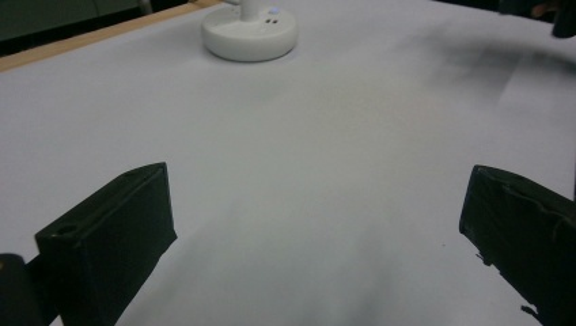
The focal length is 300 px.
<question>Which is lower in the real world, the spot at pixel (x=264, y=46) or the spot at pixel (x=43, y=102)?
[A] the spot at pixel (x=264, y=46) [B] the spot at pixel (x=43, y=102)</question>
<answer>B</answer>
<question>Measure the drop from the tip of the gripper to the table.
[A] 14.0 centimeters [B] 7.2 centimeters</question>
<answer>B</answer>
